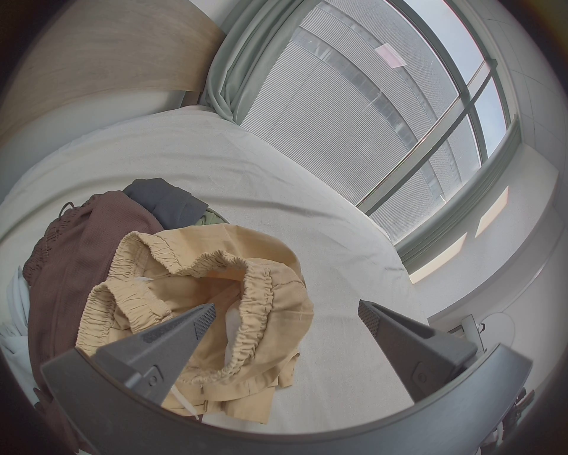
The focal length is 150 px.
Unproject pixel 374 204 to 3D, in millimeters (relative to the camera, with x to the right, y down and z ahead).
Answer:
(839, -217, 1287)

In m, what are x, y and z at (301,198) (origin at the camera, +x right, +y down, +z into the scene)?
(0.072, -0.119, 0.624)

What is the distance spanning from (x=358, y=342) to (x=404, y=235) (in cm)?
177.6

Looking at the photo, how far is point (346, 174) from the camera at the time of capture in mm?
1238

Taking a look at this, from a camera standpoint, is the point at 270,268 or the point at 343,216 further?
the point at 343,216

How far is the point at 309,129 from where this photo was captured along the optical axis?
1.00 meters

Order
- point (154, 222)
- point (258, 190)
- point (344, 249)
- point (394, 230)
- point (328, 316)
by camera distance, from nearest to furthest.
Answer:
point (154, 222) → point (328, 316) → point (258, 190) → point (344, 249) → point (394, 230)

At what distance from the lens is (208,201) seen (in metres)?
0.32

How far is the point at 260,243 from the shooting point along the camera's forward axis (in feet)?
0.81

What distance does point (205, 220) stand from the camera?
9.29 inches

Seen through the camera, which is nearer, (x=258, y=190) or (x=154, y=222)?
(x=154, y=222)

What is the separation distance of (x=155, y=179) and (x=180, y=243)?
143mm

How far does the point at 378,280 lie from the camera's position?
1.901ft

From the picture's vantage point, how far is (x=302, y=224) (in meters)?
0.50

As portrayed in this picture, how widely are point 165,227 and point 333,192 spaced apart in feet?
3.58

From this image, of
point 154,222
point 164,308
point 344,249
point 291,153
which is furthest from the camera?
point 291,153

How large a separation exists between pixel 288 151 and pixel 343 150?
43.8 cm

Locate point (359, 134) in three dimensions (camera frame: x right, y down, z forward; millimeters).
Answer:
(588, -728, 1007)

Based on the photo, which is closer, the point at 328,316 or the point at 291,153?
the point at 328,316

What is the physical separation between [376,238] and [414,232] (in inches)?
35.95

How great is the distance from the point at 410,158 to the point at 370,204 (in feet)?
1.86

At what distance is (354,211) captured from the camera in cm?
110.2

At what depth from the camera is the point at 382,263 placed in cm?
74.7
